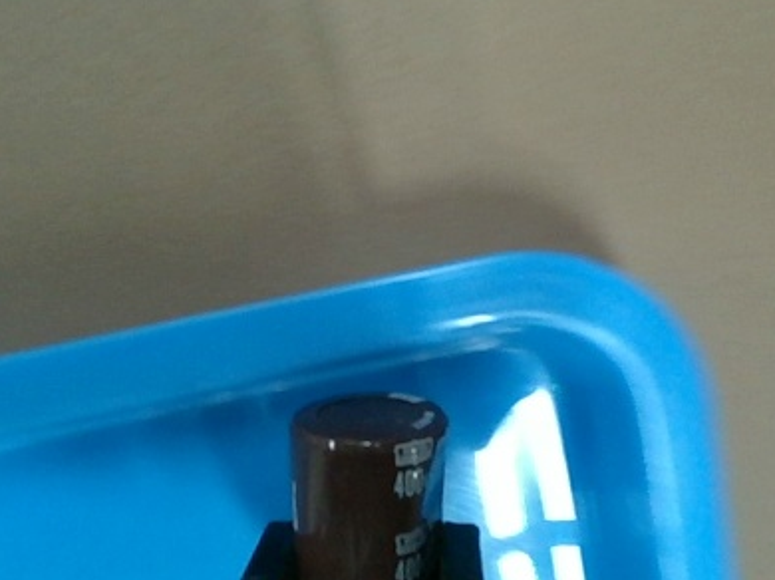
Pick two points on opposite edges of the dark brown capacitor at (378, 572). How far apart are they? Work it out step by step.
Physical span ≈ 2.4 cm
Opposite edges: (299, 572), (432, 572)
Apparent span = 432 - 299 = 133 px
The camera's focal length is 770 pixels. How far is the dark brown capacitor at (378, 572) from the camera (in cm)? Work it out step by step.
Distance from the camera = focal length * physical span / apparent span = 770 * 2.4 / 133 = 13.9 cm
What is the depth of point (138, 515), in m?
0.172
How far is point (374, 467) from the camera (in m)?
0.133
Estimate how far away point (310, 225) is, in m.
0.166
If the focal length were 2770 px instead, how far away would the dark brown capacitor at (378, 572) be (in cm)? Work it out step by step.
Distance from the camera = focal length * physical span / apparent span = 2770 * 2.4 / 133 = 50.0 cm
